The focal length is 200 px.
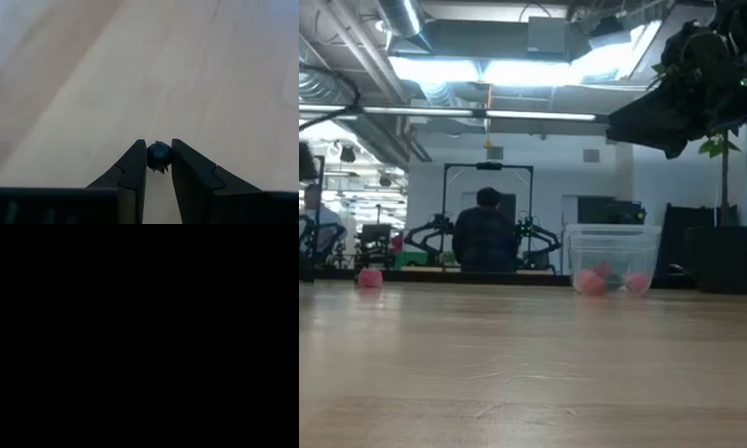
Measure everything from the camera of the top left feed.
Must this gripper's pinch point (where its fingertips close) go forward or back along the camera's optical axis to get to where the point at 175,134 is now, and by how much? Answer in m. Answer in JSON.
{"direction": "forward", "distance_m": 0.024}

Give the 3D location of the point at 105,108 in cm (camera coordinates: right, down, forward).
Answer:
(-3.0, -0.2, 13.5)

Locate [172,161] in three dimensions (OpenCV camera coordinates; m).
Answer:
(0.009, 0.020, 0.081)

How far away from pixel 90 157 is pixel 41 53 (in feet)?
0.294

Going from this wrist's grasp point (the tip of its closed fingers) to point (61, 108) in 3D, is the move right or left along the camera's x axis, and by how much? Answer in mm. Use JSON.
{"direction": "left", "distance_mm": 60}

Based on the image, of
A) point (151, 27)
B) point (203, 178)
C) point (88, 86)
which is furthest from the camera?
point (151, 27)

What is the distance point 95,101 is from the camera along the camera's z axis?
136 mm

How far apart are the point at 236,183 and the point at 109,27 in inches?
5.96

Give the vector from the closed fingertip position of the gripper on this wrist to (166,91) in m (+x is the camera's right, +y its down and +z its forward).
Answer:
(0.010, -0.035, 0.038)

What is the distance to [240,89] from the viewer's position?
0.158 meters

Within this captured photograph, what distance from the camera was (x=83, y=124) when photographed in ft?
0.420

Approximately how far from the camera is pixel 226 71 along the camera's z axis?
0.536 feet

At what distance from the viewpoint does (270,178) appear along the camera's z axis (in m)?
0.130

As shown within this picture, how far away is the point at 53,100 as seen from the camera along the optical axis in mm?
132

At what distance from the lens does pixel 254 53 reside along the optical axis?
0.177m

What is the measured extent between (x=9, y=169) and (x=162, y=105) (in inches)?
4.05

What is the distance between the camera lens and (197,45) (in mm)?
171

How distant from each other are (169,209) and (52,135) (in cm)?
8.3

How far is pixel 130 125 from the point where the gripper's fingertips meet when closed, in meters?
0.029

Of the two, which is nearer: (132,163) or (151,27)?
(132,163)

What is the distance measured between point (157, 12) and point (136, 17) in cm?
2.1

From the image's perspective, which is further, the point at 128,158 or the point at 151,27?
the point at 151,27

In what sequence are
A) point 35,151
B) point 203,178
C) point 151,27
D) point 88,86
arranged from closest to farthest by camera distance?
point 203,178, point 35,151, point 88,86, point 151,27

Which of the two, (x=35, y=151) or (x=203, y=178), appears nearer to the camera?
(x=203, y=178)

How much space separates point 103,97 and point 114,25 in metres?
0.070

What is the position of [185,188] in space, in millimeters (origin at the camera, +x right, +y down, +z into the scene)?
(12, 25, 67)

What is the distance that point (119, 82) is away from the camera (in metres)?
0.146
